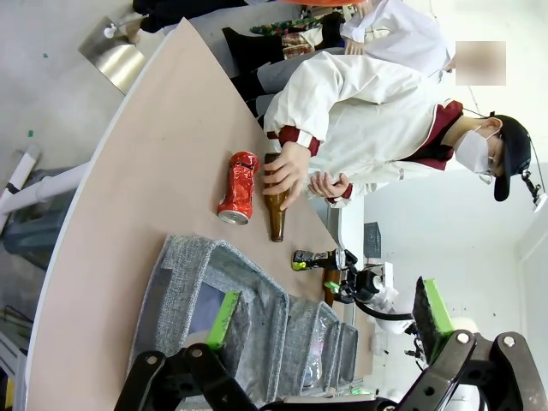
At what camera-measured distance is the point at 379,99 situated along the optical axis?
0.729 metres

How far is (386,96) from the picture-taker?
72.9 cm

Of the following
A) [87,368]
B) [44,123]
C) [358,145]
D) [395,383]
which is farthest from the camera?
[395,383]

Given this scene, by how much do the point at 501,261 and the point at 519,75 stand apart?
227.3 centimetres

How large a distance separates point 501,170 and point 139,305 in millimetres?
867

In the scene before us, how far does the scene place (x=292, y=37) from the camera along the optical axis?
6.768 ft

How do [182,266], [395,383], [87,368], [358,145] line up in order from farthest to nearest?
[395,383], [358,145], [182,266], [87,368]

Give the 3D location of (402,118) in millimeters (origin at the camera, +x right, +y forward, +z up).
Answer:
(344, 756, 244)

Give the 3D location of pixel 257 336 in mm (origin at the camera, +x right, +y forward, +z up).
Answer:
(-31, 550, -236)

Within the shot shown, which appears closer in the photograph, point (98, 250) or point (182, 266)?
point (98, 250)

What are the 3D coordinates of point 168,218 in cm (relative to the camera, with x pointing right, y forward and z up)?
(-14.4, 40.6, -1.2)

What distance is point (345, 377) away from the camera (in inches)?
41.05

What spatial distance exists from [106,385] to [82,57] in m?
1.393

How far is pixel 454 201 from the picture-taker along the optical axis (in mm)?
2575

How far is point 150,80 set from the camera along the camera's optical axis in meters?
0.381

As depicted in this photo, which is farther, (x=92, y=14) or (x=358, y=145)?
(x=92, y=14)

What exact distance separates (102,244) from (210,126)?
282 mm

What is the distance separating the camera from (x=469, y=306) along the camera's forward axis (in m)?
2.974

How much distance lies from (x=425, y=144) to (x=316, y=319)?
56.4 cm

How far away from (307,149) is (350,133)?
24.9 centimetres

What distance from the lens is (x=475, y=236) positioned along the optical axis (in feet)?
9.710

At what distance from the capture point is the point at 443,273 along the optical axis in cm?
329.4

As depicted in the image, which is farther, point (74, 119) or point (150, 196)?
point (74, 119)
